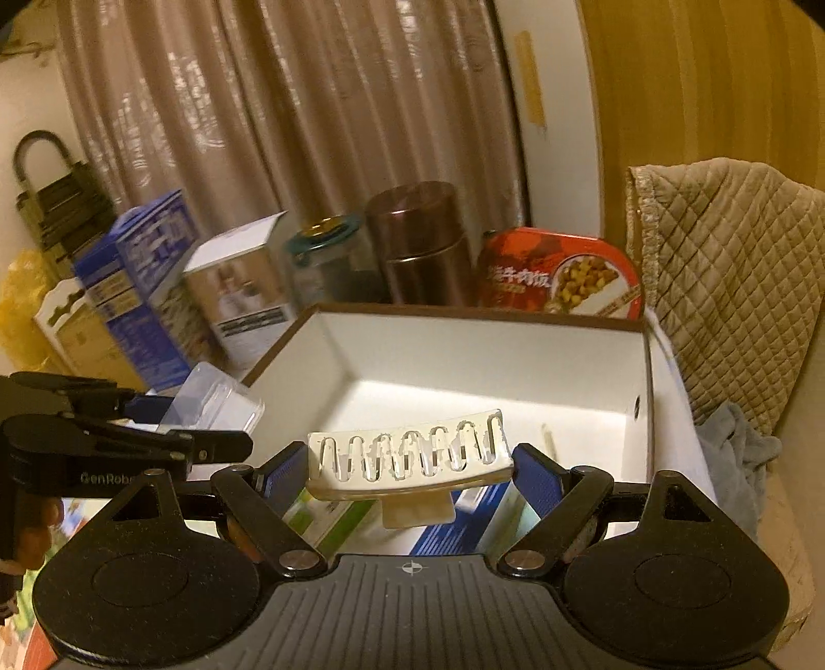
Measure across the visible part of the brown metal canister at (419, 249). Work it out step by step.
Physical size ≈ 9.8 cm
Edges: (380, 259), (466, 238)
Size in pixels = √((466 − 380)² + (259 − 238)²) = 89 px
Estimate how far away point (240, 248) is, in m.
0.443
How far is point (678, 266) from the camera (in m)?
0.413
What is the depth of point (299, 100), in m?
1.043
